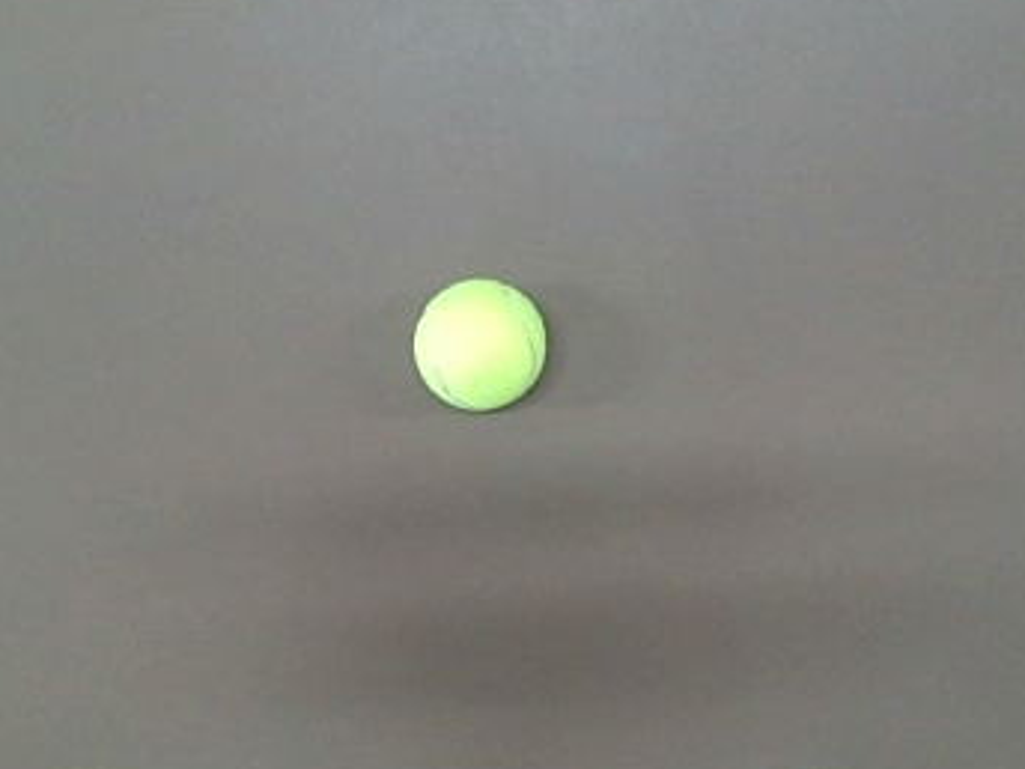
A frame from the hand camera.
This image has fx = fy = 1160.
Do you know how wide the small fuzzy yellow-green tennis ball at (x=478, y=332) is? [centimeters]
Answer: around 6 centimeters
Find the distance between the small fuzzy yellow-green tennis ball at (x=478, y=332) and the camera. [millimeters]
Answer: around 569 millimeters
